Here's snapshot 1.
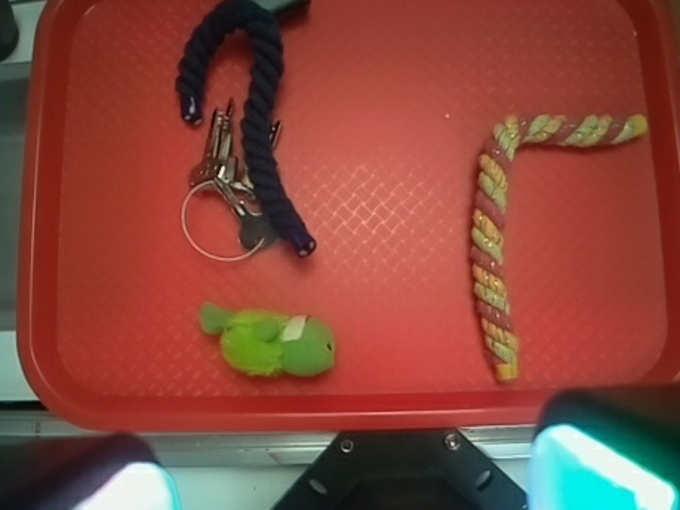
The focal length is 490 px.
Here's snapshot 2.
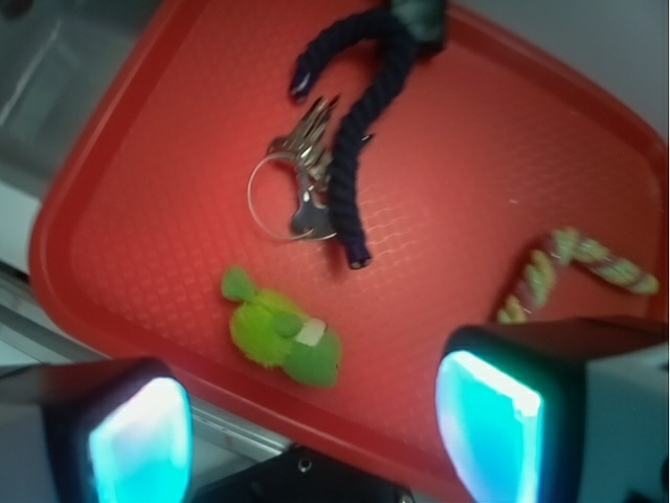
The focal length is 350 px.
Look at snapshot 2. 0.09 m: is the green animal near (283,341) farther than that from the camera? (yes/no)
Yes.

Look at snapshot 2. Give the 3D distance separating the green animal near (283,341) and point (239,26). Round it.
About 0.20 m.

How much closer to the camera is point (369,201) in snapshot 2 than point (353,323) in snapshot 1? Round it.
0.07 m.

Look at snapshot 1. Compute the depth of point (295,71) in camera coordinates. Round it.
About 0.31 m.

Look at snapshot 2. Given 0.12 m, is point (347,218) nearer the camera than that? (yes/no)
No.

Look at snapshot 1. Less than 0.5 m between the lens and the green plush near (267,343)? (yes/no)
Yes.

